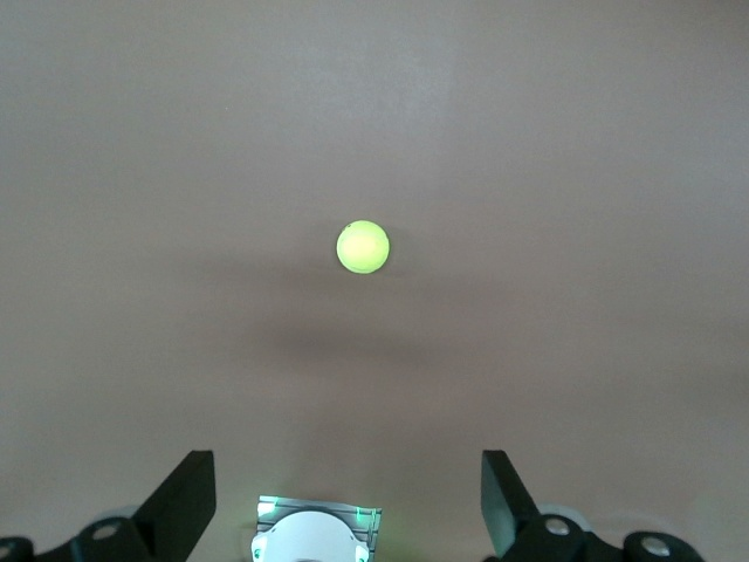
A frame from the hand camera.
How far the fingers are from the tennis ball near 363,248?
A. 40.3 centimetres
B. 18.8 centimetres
A
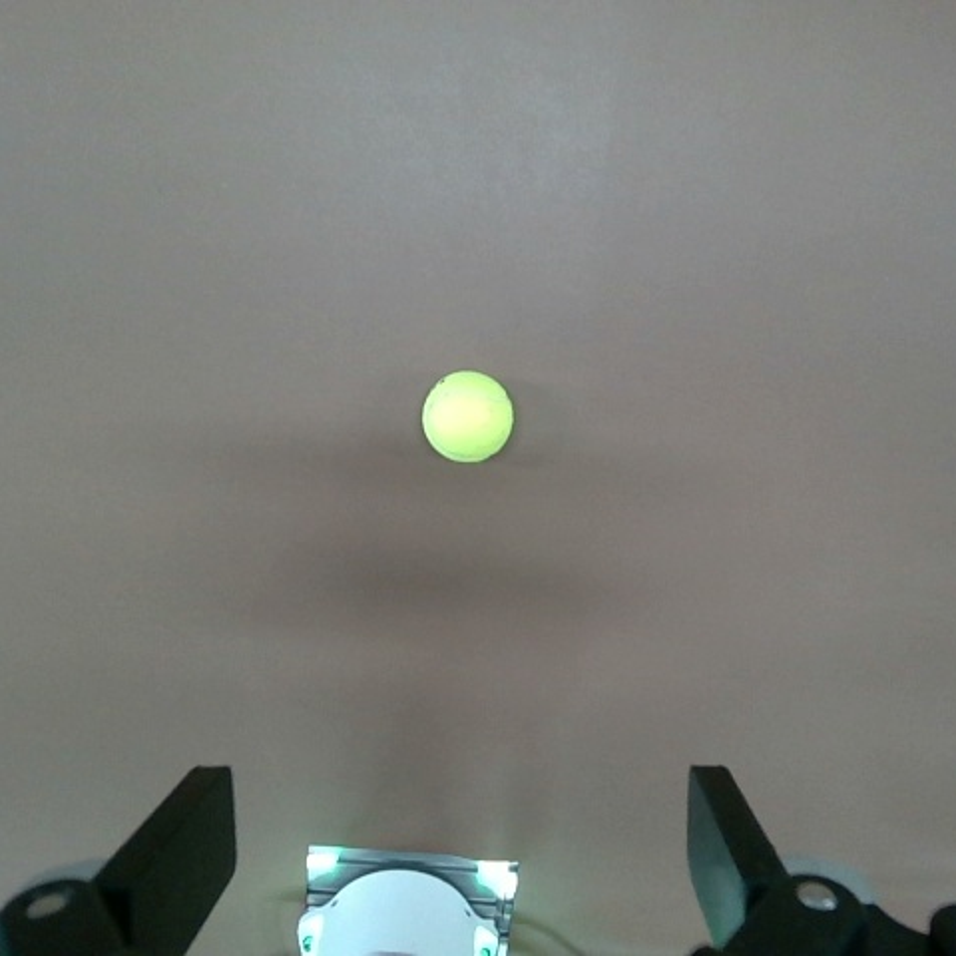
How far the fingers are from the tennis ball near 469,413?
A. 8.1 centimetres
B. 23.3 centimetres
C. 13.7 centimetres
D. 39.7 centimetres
D
